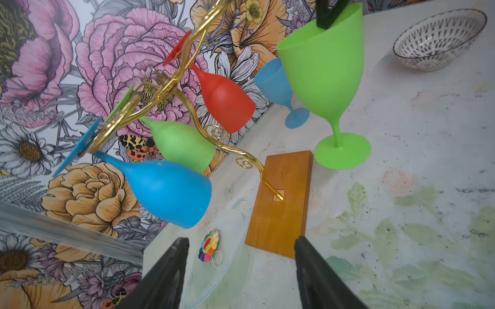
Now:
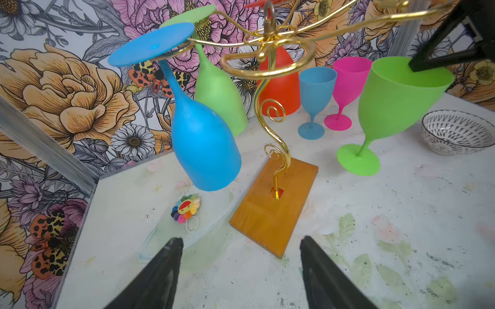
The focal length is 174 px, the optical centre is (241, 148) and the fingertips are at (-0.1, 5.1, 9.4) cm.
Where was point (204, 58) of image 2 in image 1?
[148, 121]
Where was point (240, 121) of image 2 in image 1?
[205, 151]
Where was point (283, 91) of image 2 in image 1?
[230, 107]
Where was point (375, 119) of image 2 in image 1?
[321, 89]
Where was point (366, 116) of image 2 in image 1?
[310, 92]
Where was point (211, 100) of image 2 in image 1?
[168, 150]
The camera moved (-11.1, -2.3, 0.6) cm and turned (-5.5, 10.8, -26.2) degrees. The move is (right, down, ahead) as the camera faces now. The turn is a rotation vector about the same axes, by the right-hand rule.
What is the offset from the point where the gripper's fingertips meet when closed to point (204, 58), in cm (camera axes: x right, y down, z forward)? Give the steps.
Same point in image 1: (148, 121)
Lens distortion: small
With the camera's turn undone = (148, 121) rotated by (5.5, -10.8, 26.2) degrees = (128, 47)
Disparity in x = 128 - 204 = -76 px
Pixels from centre = 128 - 241 = -113 px
Depth = (focal length * move right - pixels from centre * move ahead) / disparity = (174 * (-11.1) - (-113) * 0.6) / (-76) = (-1931.4 - (-67.8)) / (-76) = -1863.6 / (-76) = 24.5 cm
Right of the camera ≈ -5.2 cm
Down from the camera ≈ -11.9 cm
From the fingertips = (right, down, depth) - fingertips = (-5.2, -11.9, 24.5) - (-0.1, 5.1, 9.4) = (-5.1, -17.0, 15.1) cm
Between the fingers? no
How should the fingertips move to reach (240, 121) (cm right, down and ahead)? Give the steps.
Same point in image 1: (205, 151)
Lens distortion: small
With the camera's turn undone = (205, 151) rotated by (5.5, -10.8, 26.2) degrees = (176, 109)
Disparity in x = 176 - 240 = -64 px
Pixels from centre = 176 - 241 = -65 px
Depth = (focal length * move right - pixels from centre * move ahead) / disparity = (174 * (-11.1) - (-65) * 0.6) / (-64) = (-1931.4 - (-39)) / (-64) = -1892.4 / (-64) = 29.6 cm
Right of the camera ≈ -0.2 cm
Down from the camera ≈ -4.3 cm
From the fingertips = (right, down, depth) - fingertips = (-0.2, -4.3, 29.6) - (-0.1, 5.1, 9.4) = (-0.1, -9.4, 20.2) cm
Between the fingers? no
